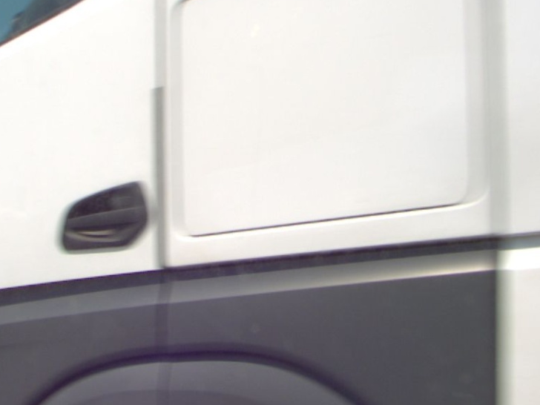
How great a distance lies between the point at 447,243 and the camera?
157 cm

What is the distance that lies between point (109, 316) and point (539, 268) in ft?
3.53

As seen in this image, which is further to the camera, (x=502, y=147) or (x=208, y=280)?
(x=208, y=280)

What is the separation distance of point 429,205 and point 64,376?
1067 mm

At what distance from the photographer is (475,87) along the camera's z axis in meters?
1.46

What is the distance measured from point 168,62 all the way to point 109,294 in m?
0.60

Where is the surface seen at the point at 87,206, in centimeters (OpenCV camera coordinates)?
(-49, 1, 195)

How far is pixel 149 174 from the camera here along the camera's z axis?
1.89 meters

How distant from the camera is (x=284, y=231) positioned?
164cm

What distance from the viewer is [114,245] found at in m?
1.92

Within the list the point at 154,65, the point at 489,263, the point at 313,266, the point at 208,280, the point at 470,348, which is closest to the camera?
the point at 470,348

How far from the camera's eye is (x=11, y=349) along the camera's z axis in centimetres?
201

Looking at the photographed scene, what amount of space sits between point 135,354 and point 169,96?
0.64 meters

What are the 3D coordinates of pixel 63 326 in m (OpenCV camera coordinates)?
(-0.58, 0.33, 1.99)

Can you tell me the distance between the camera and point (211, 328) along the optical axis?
5.66 ft

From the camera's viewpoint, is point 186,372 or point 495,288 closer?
point 495,288

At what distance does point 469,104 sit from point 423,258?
0.30m

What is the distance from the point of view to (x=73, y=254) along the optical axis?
198 cm

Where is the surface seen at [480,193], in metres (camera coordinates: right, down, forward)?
(0.39, -0.01, 1.45)

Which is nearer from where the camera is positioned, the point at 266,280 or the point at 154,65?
the point at 266,280

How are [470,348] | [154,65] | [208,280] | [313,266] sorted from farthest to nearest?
[154,65], [208,280], [313,266], [470,348]

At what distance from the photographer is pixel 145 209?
1879 millimetres

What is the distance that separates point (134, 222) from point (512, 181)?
933mm
